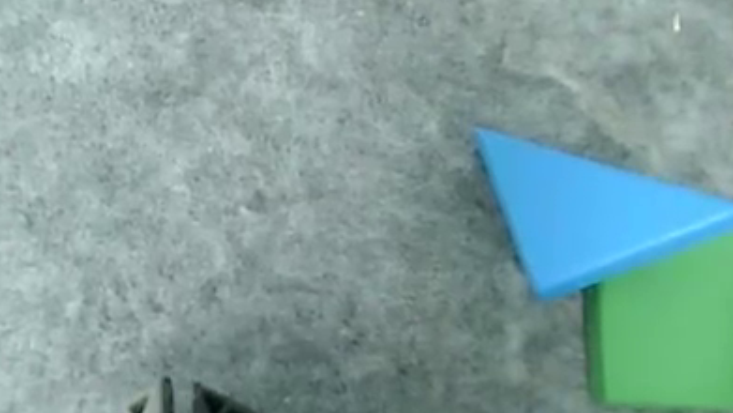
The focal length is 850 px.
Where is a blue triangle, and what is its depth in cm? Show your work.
Position in the image: (597, 213)
Edges: (581, 287), (615, 168)
Size in pixels = √((615 − 581)² + (287 − 168)²) = 124 px
Physical size ≈ 2.0 cm
Depth = focal length × physical size / size in pixels = 850 × 2.0 / 124 = 13.7 cm
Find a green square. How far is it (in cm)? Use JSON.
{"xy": [696, 316], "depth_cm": 13.8}
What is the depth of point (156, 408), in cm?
12.0
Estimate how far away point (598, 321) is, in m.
0.139
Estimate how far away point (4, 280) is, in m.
0.147
